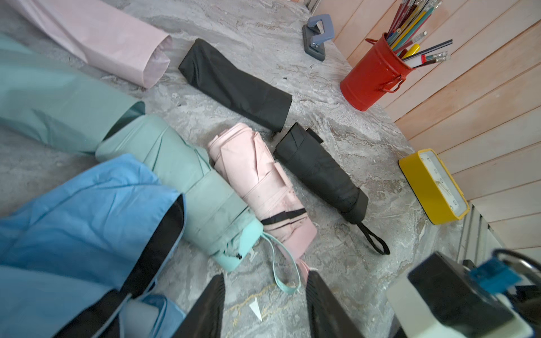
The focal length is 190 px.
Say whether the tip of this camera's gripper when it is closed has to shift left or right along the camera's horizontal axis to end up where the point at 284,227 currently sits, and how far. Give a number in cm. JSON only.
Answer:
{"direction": "right", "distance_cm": 2.0}

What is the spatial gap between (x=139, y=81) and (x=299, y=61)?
33.0 cm

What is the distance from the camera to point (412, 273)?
12.6cm

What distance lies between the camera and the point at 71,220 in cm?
12.4

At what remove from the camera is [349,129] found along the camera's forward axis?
1.308ft

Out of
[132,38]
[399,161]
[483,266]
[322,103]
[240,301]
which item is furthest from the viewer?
[399,161]

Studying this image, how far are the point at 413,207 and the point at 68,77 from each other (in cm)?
54.0

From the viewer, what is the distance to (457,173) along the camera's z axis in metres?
0.52

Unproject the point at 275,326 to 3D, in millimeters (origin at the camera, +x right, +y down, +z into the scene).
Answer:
(10, 144, 190)

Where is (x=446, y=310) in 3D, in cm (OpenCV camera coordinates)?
(9.9, 7.0, 10.3)

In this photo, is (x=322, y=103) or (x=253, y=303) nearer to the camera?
(x=253, y=303)

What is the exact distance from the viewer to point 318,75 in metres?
0.43

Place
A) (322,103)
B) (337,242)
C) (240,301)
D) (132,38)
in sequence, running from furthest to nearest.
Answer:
1. (322,103)
2. (337,242)
3. (132,38)
4. (240,301)

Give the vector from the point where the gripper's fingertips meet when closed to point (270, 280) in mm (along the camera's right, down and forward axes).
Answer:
(5, 58, 110)

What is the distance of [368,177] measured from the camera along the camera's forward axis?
358 millimetres

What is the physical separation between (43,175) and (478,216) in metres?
0.83

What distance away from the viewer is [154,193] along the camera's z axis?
0.13 meters

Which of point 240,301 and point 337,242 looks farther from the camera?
point 337,242

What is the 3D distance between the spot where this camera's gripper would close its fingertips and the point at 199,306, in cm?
3.5

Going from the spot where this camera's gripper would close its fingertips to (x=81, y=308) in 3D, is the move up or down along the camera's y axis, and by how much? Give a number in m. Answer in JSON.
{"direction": "down", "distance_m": 0.019}

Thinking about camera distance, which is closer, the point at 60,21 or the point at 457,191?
the point at 60,21

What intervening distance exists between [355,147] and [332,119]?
0.07 meters

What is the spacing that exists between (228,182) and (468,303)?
19.0 cm

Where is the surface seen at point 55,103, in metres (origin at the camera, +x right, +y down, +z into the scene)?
(-0.170, -0.053, 0.153)

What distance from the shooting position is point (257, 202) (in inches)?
7.92

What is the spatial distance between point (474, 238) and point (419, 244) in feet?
0.78

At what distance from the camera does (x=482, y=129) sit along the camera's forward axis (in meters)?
0.46
